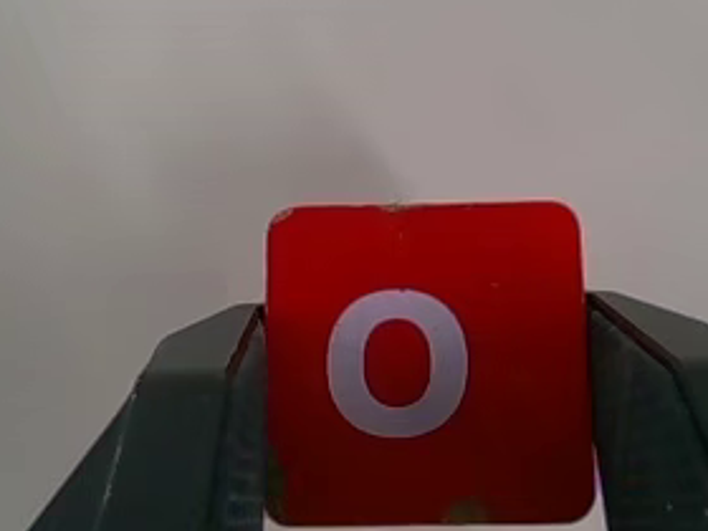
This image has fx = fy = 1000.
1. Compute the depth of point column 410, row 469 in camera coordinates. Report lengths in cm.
9.5 centimetres or so.
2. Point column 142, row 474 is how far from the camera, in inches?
Approximately 2.7 inches.
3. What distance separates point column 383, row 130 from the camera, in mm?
I'd estimate 151 millimetres.
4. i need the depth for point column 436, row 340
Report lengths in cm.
Somewhere near 9.6 centimetres.
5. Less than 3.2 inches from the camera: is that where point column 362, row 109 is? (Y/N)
N.
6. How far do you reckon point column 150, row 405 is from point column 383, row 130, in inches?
Somewhere around 3.3 inches.
